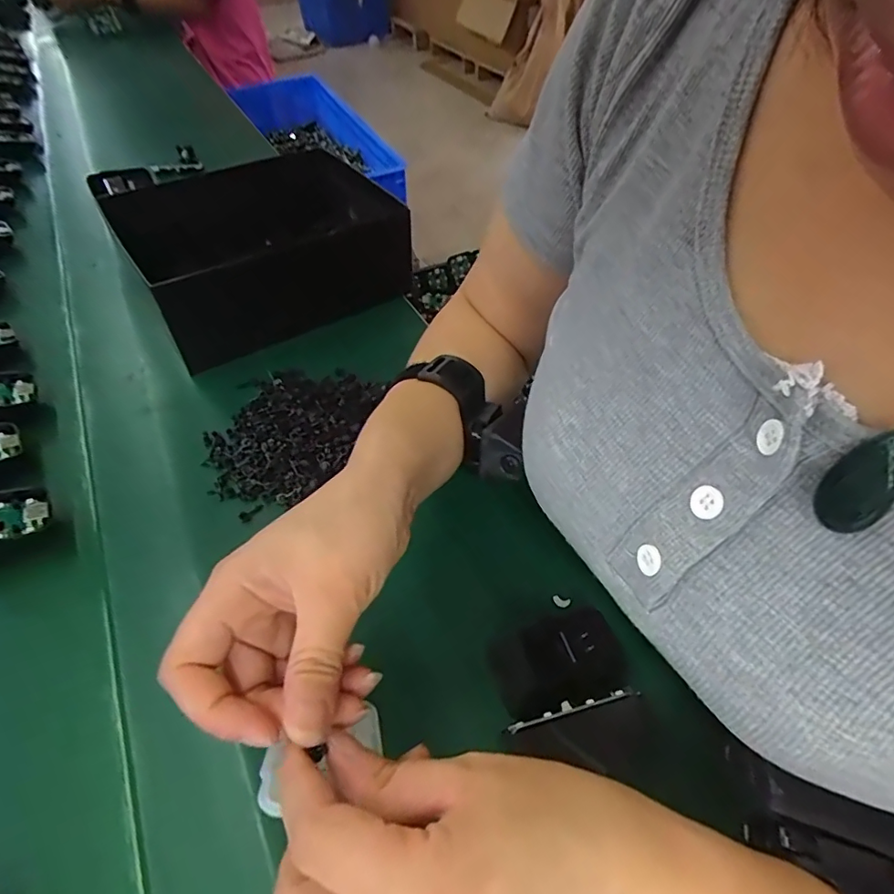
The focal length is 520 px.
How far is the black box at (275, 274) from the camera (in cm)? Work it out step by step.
Edge pixels: (155, 302), (406, 207)
Physical size ≈ 26.3 cm
Apparent size = sqrt((406 - 155)^2 + (302 - 207)^2) = 268 px
Distance from the camera = focal length * physical size / apparent size = 520 * 26.3 / 268 = 51.0 cm
